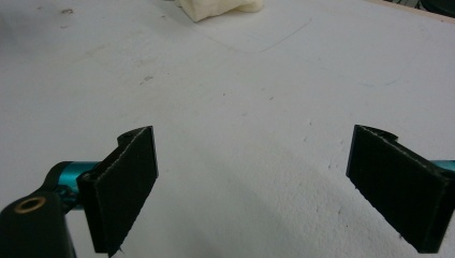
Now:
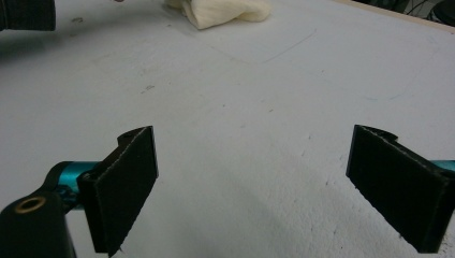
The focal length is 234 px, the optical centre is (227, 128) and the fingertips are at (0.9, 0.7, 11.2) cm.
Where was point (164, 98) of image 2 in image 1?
[163, 89]
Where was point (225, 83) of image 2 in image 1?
[224, 72]
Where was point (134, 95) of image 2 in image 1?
[133, 86]
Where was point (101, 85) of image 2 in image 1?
[98, 77]
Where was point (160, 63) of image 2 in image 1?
[157, 54]
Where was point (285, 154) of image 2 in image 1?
[288, 140]
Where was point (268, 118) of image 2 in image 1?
[269, 106]
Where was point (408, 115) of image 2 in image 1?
[405, 101]
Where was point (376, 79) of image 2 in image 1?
[371, 66]
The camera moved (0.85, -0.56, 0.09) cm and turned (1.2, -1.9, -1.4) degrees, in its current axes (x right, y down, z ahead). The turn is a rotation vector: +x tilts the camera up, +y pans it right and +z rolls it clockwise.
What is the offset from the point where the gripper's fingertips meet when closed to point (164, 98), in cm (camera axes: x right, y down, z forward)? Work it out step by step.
In image 1: (163, 89)
Lens distortion: small
Without the rotation = (163, 89) rotated by (-1.2, 1.9, 1.4) degrees = (172, 93)
Shift in x = 172 - 164 = 8 px, too small to triangulate
Depth by eye ≈ 23.0 cm
Right of the camera = (x - centre x) × depth / focal length = (164 - 227) × 23.0 / 234 = -6.2 cm
Down from the camera = (y - centre y) × depth / focal length = (98 - 128) × 23.0 / 234 = -2.9 cm
From the fingertips = (right, down, depth) - fingertips = (-6.2, -2.9, 23.0) - (0.9, 0.7, 11.2) = (-7.1, -3.6, 11.8) cm
Between the fingers? no
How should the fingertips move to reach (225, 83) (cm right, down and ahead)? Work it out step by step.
In image 1: (224, 72)
Lens distortion: small
Without the rotation = (224, 72) rotated by (-1.2, 1.9, 1.4) degrees = (233, 77)
Shift in x = 233 - 225 = 8 px, too small to triangulate
Depth by eye ≈ 24.3 cm
Right of the camera = (x - centre x) × depth / focal length = (225 - 227) × 24.3 / 234 = -0.2 cm
Down from the camera = (y - centre y) × depth / focal length = (83 - 128) × 24.3 / 234 = -4.7 cm
From the fingertips = (right, down, depth) - fingertips = (-0.2, -4.7, 24.3) - (0.9, 0.7, 11.2) = (-1.1, -5.4, 13.1) cm
Between the fingers? no
